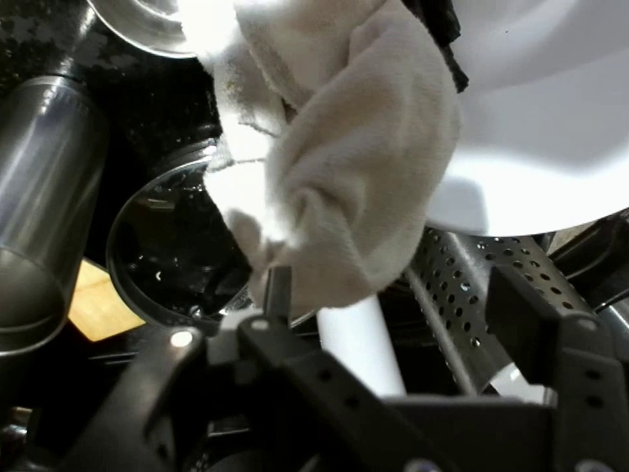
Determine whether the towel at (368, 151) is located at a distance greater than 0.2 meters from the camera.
No
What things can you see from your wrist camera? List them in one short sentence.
I can see a pale cloth, a metal cylinder, a round dark glossy item, a large white rounded item, a perforated metal piece and black gripper parts.
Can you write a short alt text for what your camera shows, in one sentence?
A crumpled pale cloth hangs above black gripper fingers, with metal and white kitchen-like items around it.
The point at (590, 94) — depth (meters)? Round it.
From where the picture was taken, the point at (590, 94) is about 0.33 meters away.
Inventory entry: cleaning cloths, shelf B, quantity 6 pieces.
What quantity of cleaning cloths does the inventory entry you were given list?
6 pieces
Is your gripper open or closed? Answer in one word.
Open
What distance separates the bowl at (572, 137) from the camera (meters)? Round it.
The camera sees the bowl at (572, 137) at a depth of 0.33 meters.
